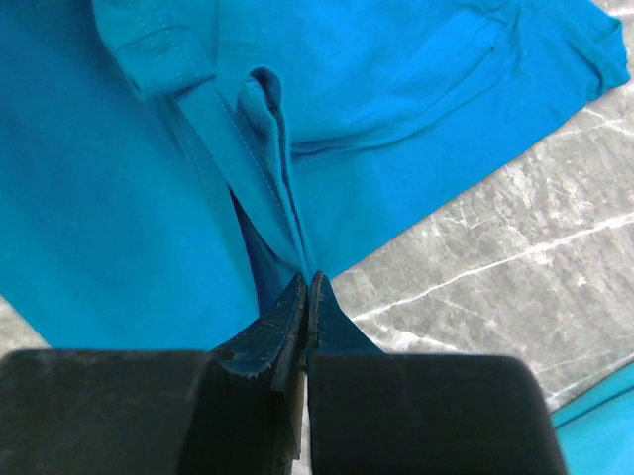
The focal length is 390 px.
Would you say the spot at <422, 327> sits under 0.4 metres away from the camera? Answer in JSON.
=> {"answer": true}
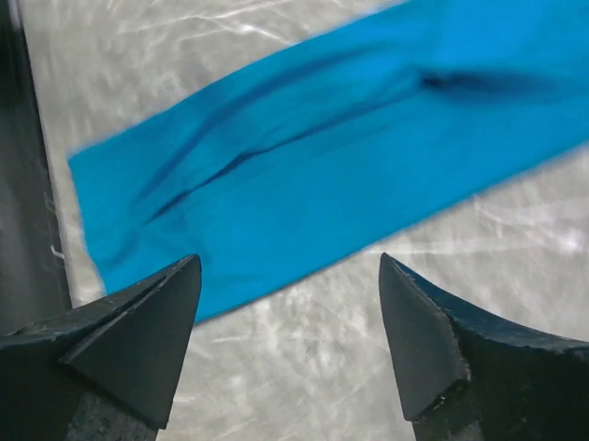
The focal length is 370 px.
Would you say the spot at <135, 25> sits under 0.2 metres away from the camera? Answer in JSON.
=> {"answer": false}
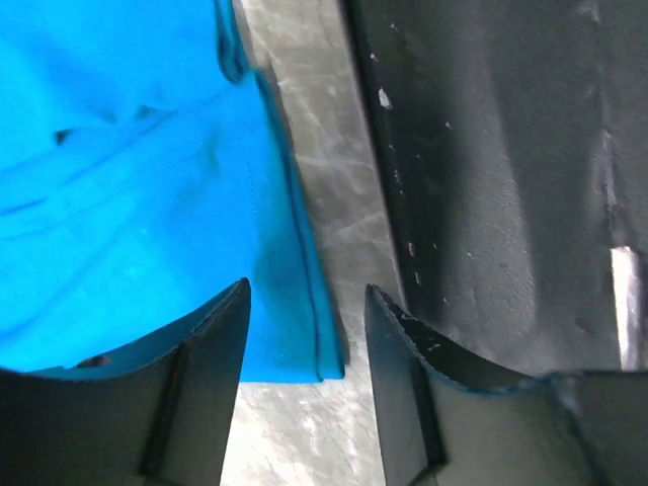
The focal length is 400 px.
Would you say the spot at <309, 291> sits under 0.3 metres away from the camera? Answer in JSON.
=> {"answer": true}
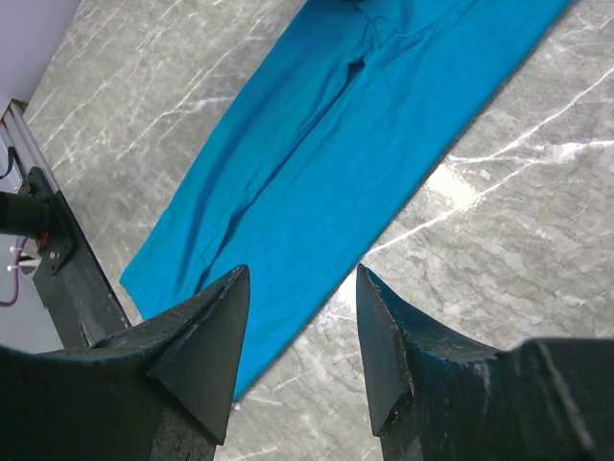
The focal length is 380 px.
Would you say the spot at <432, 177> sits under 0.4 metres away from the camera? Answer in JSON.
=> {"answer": true}
